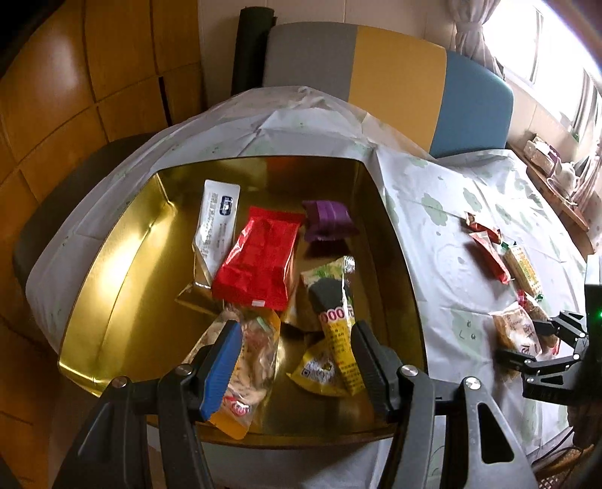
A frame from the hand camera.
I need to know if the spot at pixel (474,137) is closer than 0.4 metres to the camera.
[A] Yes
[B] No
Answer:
[B] No
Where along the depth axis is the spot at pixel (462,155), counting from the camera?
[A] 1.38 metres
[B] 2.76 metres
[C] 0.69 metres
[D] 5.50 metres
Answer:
[C] 0.69 metres
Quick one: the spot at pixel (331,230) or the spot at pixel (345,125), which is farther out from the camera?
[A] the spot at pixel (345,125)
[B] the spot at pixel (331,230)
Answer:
[A] the spot at pixel (345,125)
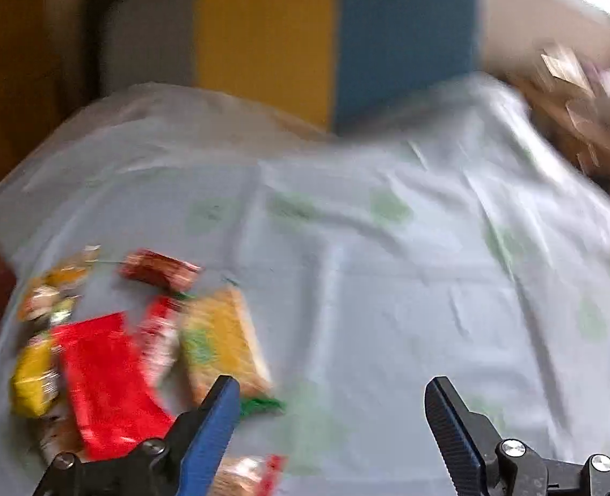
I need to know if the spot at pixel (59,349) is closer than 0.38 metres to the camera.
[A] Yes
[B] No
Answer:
[A] Yes
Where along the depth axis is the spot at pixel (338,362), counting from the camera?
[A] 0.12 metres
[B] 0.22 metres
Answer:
[B] 0.22 metres
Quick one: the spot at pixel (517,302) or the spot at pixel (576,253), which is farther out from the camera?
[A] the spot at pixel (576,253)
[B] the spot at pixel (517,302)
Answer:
[A] the spot at pixel (576,253)
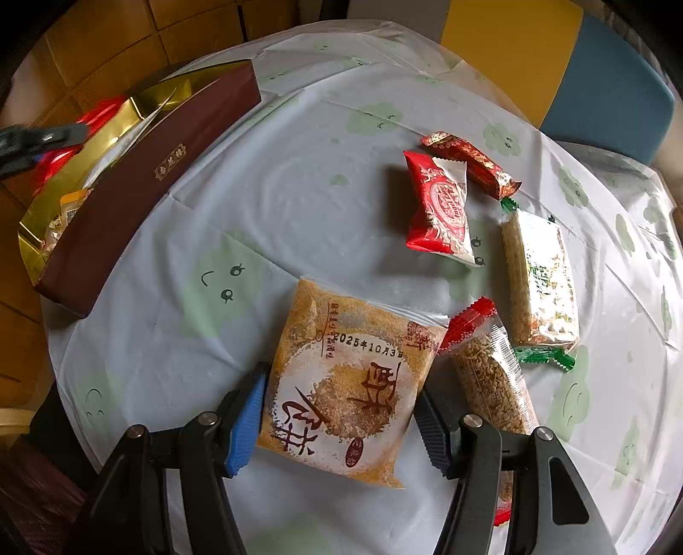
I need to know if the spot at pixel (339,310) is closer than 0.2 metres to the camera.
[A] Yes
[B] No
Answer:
[A] Yes
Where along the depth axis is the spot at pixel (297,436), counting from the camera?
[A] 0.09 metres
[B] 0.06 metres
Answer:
[A] 0.09 metres
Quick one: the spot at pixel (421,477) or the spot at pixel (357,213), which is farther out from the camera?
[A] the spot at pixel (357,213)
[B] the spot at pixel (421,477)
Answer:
[A] the spot at pixel (357,213)
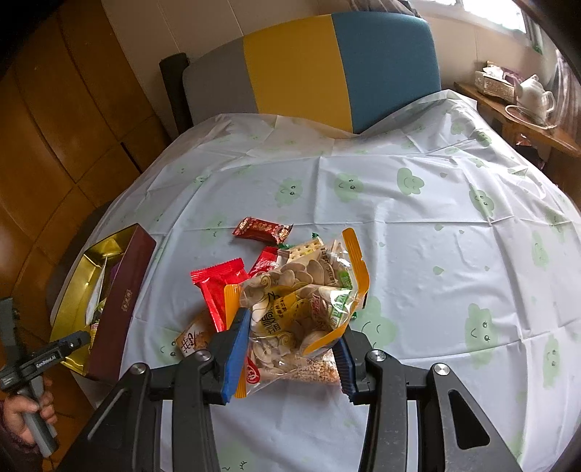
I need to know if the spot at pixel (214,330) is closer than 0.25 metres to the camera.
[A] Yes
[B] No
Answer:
[A] Yes
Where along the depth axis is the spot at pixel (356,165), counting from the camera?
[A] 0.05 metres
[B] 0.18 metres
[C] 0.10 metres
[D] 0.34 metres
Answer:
[D] 0.34 metres
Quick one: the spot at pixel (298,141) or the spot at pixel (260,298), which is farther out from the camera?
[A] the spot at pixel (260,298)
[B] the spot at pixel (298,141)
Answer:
[B] the spot at pixel (298,141)
